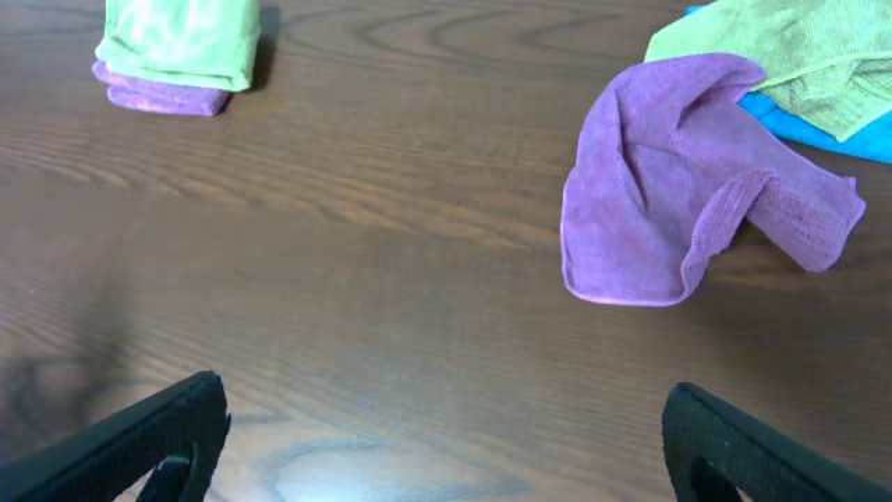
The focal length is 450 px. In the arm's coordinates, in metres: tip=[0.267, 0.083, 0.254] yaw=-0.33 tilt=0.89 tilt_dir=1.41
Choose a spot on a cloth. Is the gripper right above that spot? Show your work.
Cloth: at (661, 119)
Going straight down, the gripper lands at: (516, 451)
Error right in the image ≈ 0.130 m
Error up in the image ≈ 0.235 m
Image right, in the arm's axes = (cos(yaw), sin(yaw)) = (cos(-0.33), sin(-0.33)) = (0.946, -0.324)
Image up, in the arm's axes = (-sin(yaw), cos(yaw)) = (0.324, 0.946)
Move = error right × image right + error up × image up = 0.130 × (0.946, -0.324) + 0.235 × (0.324, 0.946) = (0.199, 0.180) m
Target = tip + move = (0.267, 0.083) + (0.199, 0.180) = (0.466, 0.263) m
Length of the move = √(0.199² + 0.180²) = 0.268 m
Lined up (within 0.02 m)? 0.268 ≥ 0.02, so no
